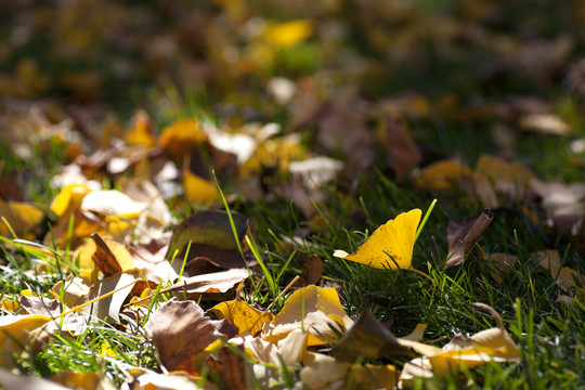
Query: Determine whether the dark brown leaf located at [180, 334] is narrower than 0.08 m. Yes or no?
Result: Yes.
Query: Width across the brown dry leaf located at [477, 348], please. Report lengths in metres. Number only.
Result: 0.049
Query: Estimate the true distance between the brown dry leaf located at [477, 348] and the ginkgo leaf fan shape located at [388, 244]. Report lengths in metres. Number only.
Result: 0.093
